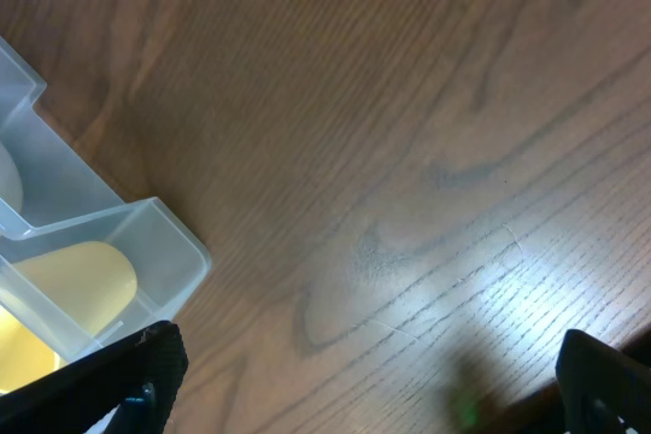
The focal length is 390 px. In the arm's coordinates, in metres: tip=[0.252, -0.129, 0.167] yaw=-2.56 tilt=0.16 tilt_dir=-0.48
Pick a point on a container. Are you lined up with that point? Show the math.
Container: pixel (72, 212)
Spot straight below the gripper: (388, 193)
Offset right in the picture ≈ -0.239 m
Offset up in the picture ≈ -0.021 m
Picture right, in the arm's axes = (cos(yaw), sin(yaw)) = (cos(-2.56), sin(-2.56)) = (-0.836, -0.549)
Picture up, in the arm's axes = (-sin(yaw), cos(yaw)) = (0.549, -0.836)
Move = offset right × picture right + offset up × picture up = -0.239 × (-0.836, -0.549) + (-0.021) × (0.549, -0.836) = (0.188, 0.149) m
Target = tip + move = (0.252, -0.129) + (0.188, 0.149) = (0.440, 0.020) m
Length of the move = √(0.188² + 0.149²) = 0.240 m
Lined up (within 0.02 m)? 0.240 ≥ 0.02, so no
